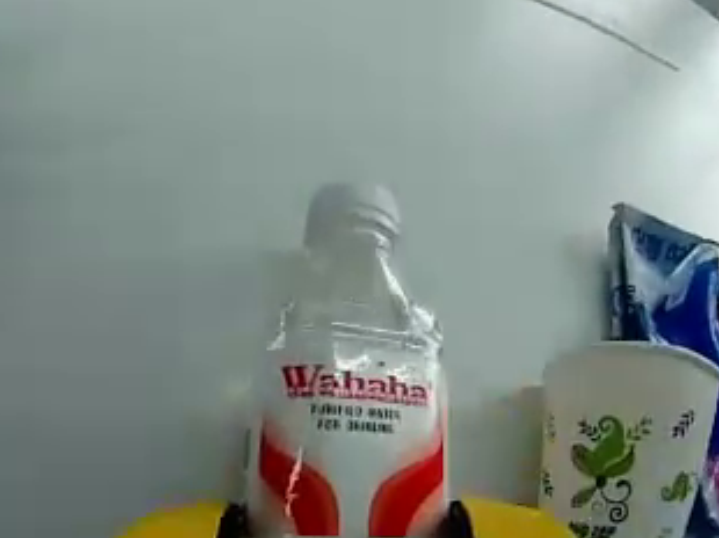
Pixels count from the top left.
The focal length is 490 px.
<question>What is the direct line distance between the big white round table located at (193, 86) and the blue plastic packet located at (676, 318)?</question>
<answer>distance from the big white round table located at (193, 86) to the blue plastic packet located at (676, 318) is roughly 264mm</answer>
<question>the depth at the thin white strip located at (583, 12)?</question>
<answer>The estimated depth of the thin white strip located at (583, 12) from the camera is 456mm.</answer>
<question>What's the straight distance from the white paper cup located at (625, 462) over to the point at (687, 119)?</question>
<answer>Measured in 3D, the distance from the white paper cup located at (625, 462) to the point at (687, 119) is 447mm.</answer>
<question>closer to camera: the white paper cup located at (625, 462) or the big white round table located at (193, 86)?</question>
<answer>Comparing the white paper cup located at (625, 462) with the big white round table located at (193, 86), the nearer to the camera is the white paper cup.</answer>
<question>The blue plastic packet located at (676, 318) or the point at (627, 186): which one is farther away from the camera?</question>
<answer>Comparing the blue plastic packet located at (676, 318) with the point at (627, 186), the object at greater depth is the point at (627, 186).</answer>
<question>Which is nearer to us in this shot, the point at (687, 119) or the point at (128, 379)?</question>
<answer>Comparing how far the point at (687, 119) and the point at (128, 379) are from the camera, the nearer is the point at (128, 379).</answer>
